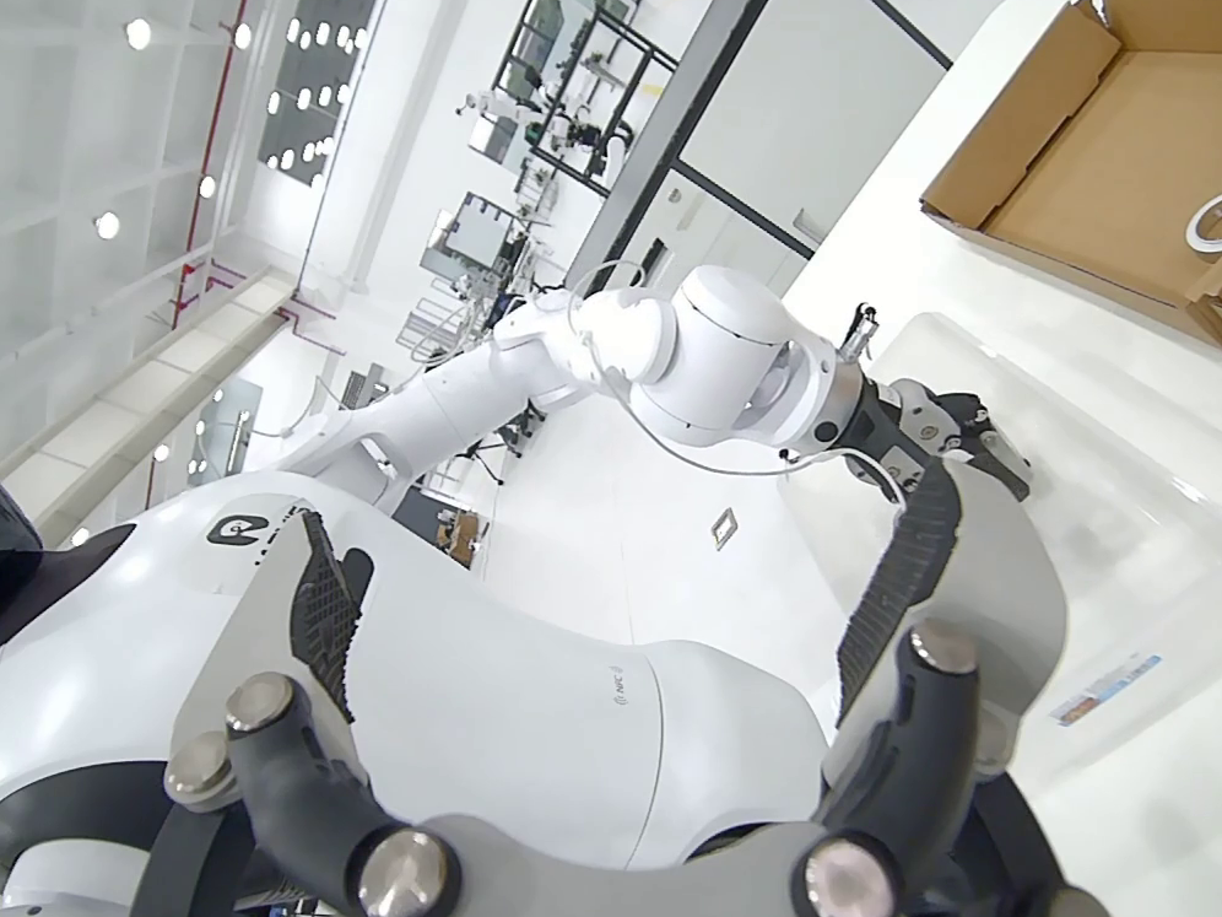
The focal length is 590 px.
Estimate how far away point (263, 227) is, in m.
5.130
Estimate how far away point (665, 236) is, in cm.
95.1
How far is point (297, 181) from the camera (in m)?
4.914
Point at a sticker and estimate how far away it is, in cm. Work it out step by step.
Pixel: (1118, 679)
Endpoints: (1056, 721), (1155, 654)
Size in pixels = sqrt((1155 - 1056)^2 + (721 - 654)^2) = 120 px
True size: about 7.0 cm
Distance = focal length * true size / size in pixels = 590 * 7.0 / 120 = 34.4 cm
